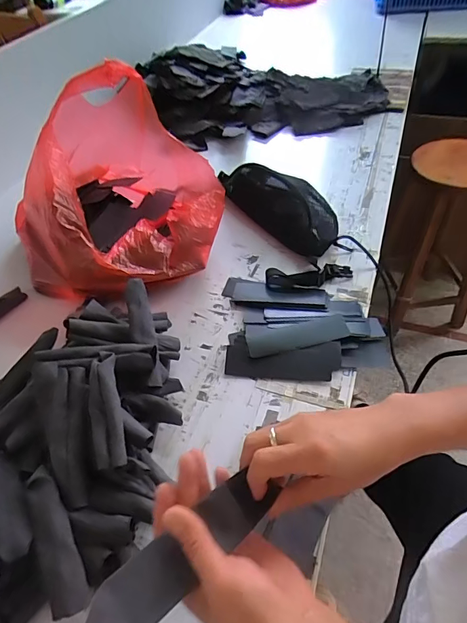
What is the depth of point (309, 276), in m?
0.68
